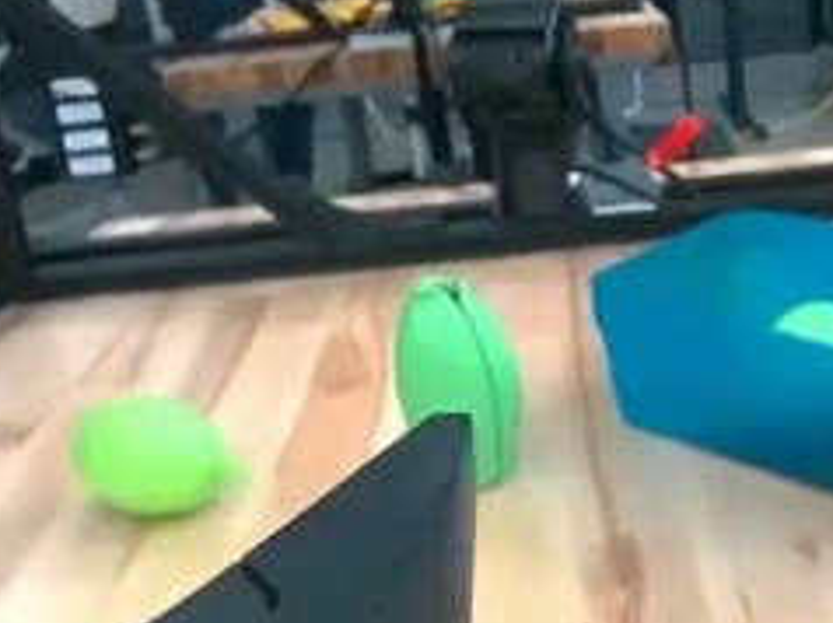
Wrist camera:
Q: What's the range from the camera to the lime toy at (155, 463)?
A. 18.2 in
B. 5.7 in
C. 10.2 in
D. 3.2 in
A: A
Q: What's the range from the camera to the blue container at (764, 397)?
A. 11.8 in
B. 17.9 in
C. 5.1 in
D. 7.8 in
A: B
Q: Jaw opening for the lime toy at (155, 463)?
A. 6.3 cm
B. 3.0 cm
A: A
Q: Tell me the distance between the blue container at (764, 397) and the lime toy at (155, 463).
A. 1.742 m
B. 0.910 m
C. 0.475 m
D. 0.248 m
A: D
